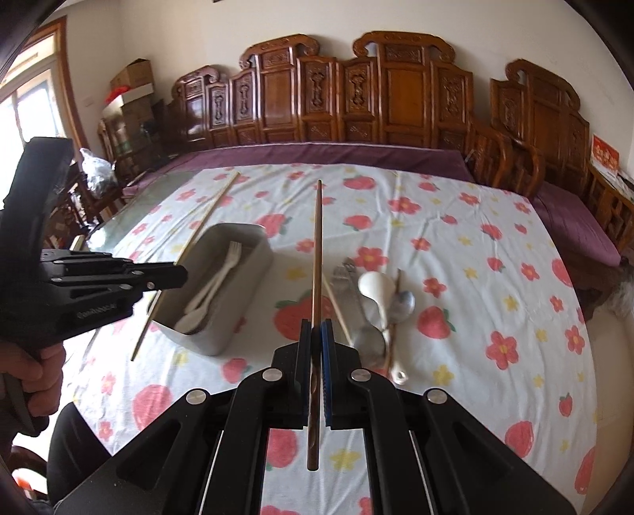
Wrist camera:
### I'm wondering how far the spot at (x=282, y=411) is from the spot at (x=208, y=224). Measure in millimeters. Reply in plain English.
The spot at (x=208, y=224) and the spot at (x=282, y=411) sit about 524 mm from each other.

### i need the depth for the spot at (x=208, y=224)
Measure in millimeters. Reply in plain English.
In this image, the depth of the spot at (x=208, y=224) is roughly 513 mm.

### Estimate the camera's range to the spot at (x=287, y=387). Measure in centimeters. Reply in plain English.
From where the picture was taken, the spot at (x=287, y=387) is about 7.8 cm away.

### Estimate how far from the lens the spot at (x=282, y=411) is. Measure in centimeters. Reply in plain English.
The spot at (x=282, y=411) is at a depth of 6.7 cm.

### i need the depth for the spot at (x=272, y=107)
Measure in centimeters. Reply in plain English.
The spot at (x=272, y=107) lies at roughly 119.5 cm from the camera.

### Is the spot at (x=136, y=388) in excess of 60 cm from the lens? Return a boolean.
false

